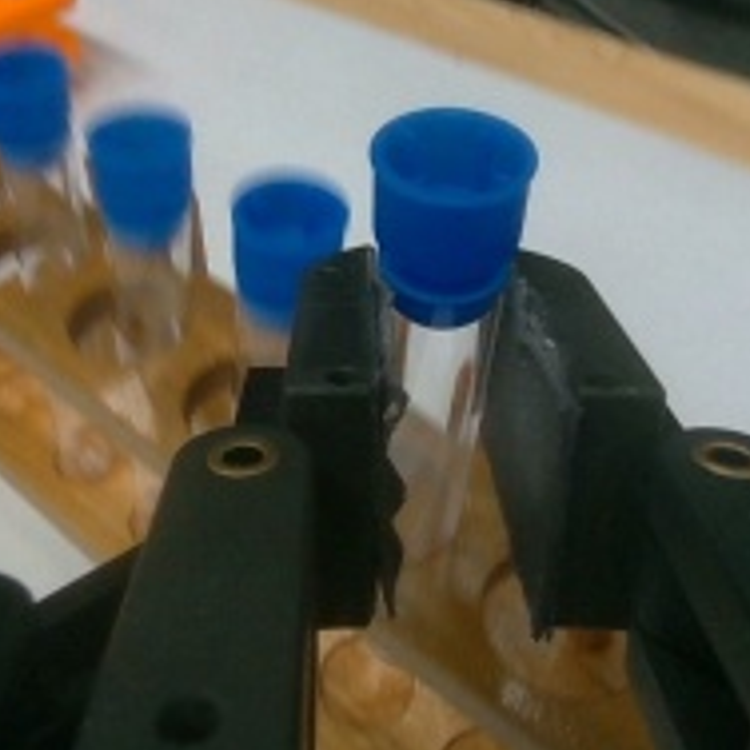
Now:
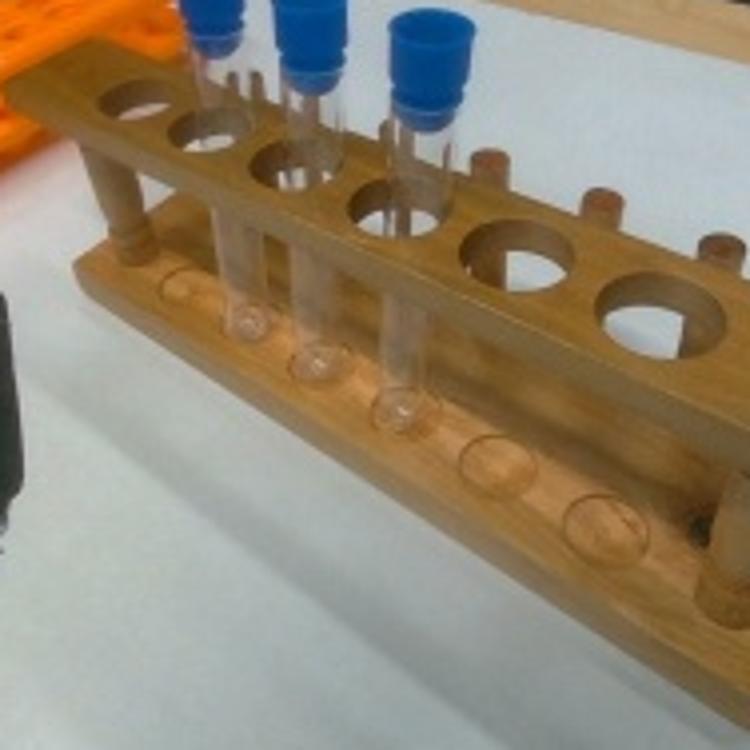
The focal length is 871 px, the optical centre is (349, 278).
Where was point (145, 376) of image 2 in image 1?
out of view
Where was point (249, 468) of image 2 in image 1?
hidden
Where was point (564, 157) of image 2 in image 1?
hidden
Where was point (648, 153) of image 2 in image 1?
[571, 247]
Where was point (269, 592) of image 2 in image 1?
out of view
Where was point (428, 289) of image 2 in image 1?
hidden
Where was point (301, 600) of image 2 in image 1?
out of view
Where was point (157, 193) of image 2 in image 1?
hidden
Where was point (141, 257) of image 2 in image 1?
out of view
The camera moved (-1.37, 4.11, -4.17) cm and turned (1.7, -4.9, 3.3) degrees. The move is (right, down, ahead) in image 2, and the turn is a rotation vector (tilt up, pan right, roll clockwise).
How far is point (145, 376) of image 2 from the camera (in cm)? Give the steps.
Match in image 1: out of view, so can't triangulate
Depth ~ 27.6 cm
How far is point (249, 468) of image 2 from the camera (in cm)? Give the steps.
Match in image 1: hidden, so can't triangulate
Depth ~ 24.5 cm
